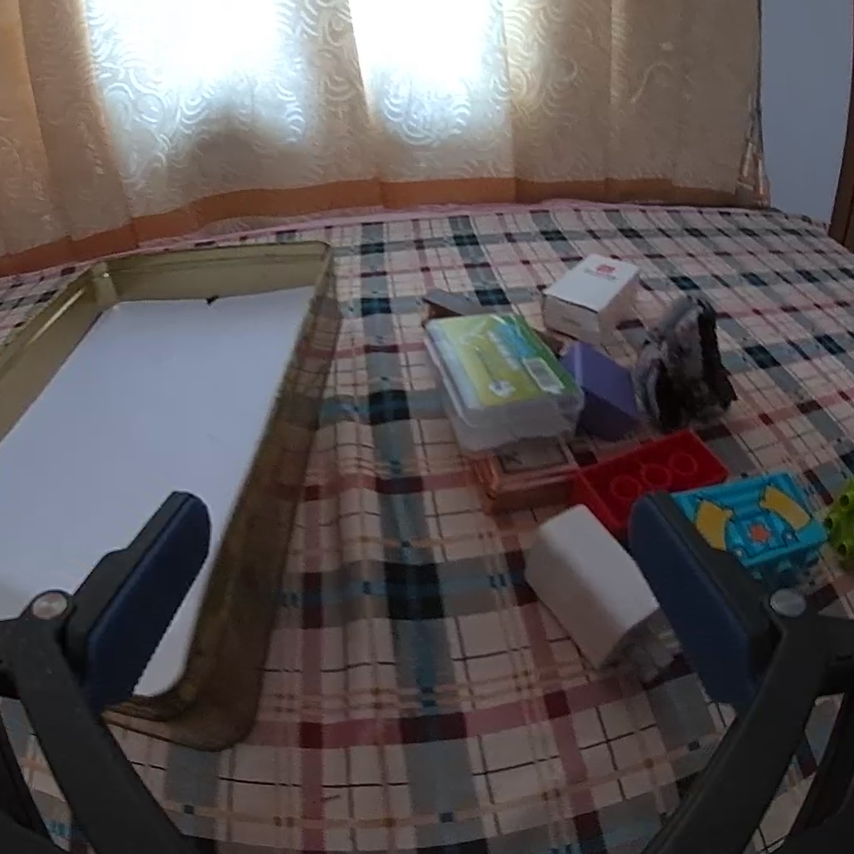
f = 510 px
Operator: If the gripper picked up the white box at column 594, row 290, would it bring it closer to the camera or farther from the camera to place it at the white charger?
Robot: closer
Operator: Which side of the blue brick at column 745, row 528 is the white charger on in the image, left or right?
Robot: left
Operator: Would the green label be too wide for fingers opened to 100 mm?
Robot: no
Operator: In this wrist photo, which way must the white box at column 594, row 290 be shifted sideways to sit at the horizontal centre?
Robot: left
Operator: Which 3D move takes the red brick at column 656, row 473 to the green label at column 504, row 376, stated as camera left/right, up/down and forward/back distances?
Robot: 63 mm to the left, 40 mm up, 20 mm forward
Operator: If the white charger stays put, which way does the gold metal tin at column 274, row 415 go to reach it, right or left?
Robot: right
